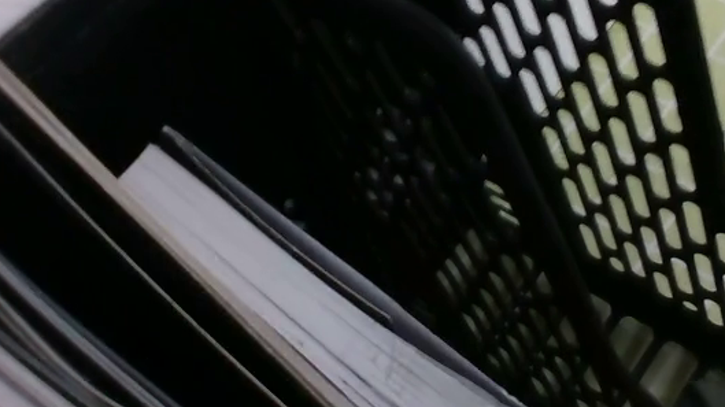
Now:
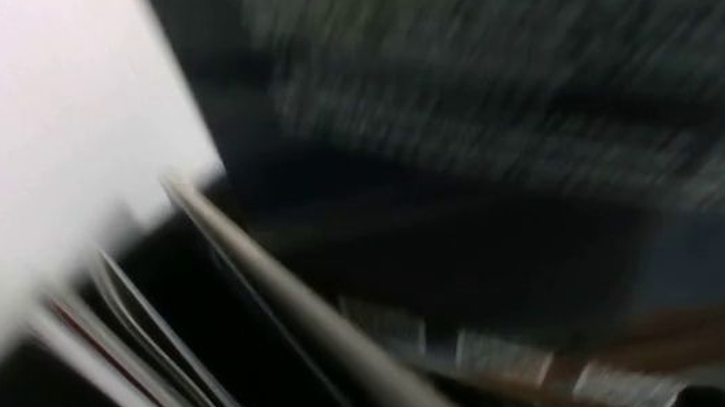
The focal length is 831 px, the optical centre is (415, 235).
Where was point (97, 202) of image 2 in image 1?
out of view
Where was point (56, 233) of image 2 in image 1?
out of view
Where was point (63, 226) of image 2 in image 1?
out of view
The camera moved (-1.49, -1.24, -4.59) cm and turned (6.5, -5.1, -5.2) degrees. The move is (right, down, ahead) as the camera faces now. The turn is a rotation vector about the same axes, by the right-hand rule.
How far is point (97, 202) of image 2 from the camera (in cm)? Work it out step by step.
Match in image 1: out of view, so can't triangulate
Estimated depth ≈ 24.7 cm
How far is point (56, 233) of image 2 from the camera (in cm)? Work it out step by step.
Match in image 1: out of view, so can't triangulate
Estimated depth ≈ 24.1 cm
